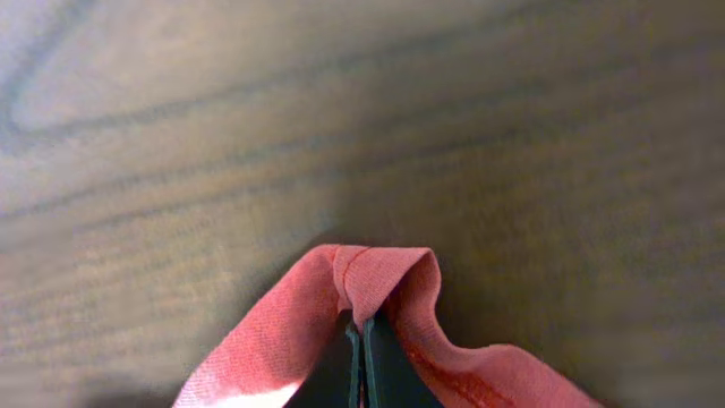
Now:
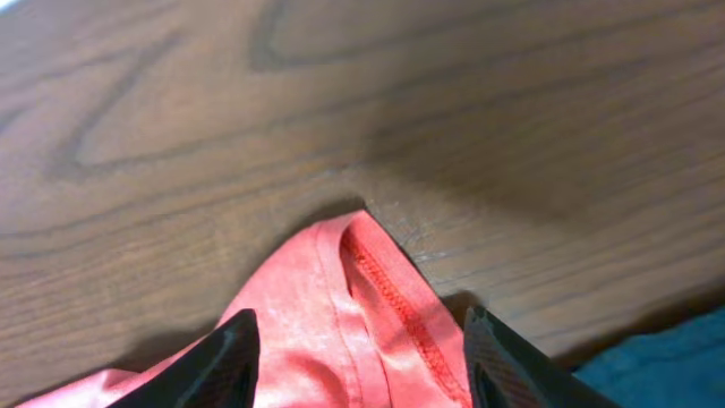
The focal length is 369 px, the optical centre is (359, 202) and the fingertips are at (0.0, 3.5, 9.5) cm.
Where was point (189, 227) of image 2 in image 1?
[176, 233]
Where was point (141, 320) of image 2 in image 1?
[101, 371]
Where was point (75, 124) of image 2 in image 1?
[13, 67]
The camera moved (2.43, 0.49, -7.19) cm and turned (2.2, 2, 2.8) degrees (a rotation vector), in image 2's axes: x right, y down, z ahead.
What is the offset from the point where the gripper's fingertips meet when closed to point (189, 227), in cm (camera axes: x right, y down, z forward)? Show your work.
Same point in image 1: (176, 233)
Lens distortion: small
Corrected for the turn = (176, 233) rotated by (-2.2, -2, -2.8) degrees = (161, 257)
Parallax in y = 257 - 227 = 30 px
Pixels from centre = 257 - 202 = 55 px
Depth = (focal length * move down - pixels from centre * move ahead) / parallax = (369 * 0.49 - 55 * (-7.19)) / 30 = (180.81 - (-395.45)) / 30 = 576.26 / 30 = 19.2 cm
Right of the camera = (x - centre x) * depth / focal length = (189 - 359) * 19.2 / 369 = -8.8 cm
Down from the camera = (y - centre y) * depth / focal length = (227 - 202) * 19.2 / 369 = 1.3 cm
From the fingertips = (right, down, depth) - fingertips = (-8.8, 1.3, 19.2) - (0.0, 3.5, 9.5) = (-8.8, -2.2, 9.7) cm
Between the fingers? no
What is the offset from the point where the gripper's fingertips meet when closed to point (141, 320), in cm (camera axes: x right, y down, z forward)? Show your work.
Same point in image 1: (101, 371)
Lens distortion: small
Corrected for the turn = (101, 371) rotated by (-2.2, -2, -2.8) degrees = (85, 406)
Parallax in y = 406 - 320 = 86 px
Pixels from centre = 406 - 202 = 204 px
Depth = (focal length * move down - pixels from centre * move ahead) / parallax = (369 * 0.49 - 204 * (-7.19)) / 86 = (180.81 - (-1466.76)) / 86 = 1647.57 / 86 = 19.2 cm
Right of the camera: about -11.5 cm
Down from the camera: about 6.2 cm
From the fingertips = (right, down, depth) - fingertips = (-11.5, 6.2, 19.2) - (0.0, 3.5, 9.5) = (-11.5, 2.7, 9.7) cm
Between the fingers? no
